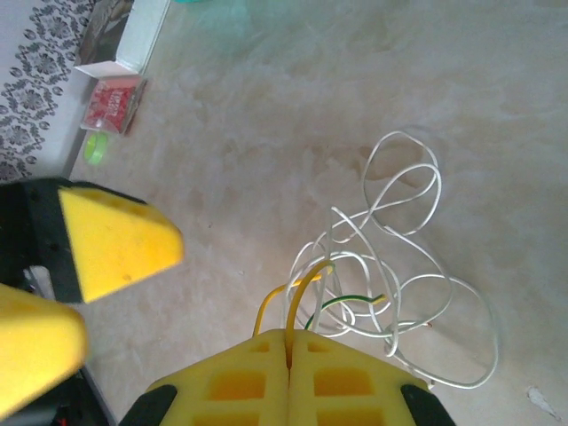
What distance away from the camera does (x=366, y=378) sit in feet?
0.220

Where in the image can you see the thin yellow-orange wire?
(295, 302)

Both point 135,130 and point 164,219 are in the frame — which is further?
point 135,130

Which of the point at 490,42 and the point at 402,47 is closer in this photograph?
the point at 490,42

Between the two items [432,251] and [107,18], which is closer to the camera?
[432,251]

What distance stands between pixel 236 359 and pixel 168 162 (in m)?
0.317

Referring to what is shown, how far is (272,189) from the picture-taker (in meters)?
0.253

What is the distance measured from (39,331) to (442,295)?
15.7 cm

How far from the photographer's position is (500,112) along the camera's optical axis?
167 millimetres

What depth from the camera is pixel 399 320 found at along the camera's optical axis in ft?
0.572

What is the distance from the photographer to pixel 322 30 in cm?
25.9

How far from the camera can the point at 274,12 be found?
30.2 centimetres

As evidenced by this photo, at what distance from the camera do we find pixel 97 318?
1.241 ft

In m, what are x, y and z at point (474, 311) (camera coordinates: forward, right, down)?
(0.155, 0.085, 0.043)

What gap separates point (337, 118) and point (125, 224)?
146mm

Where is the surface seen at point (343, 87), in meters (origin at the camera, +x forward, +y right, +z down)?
(0.233, 0.040, -0.087)

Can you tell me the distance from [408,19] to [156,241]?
19.7 cm

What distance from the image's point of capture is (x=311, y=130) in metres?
0.242
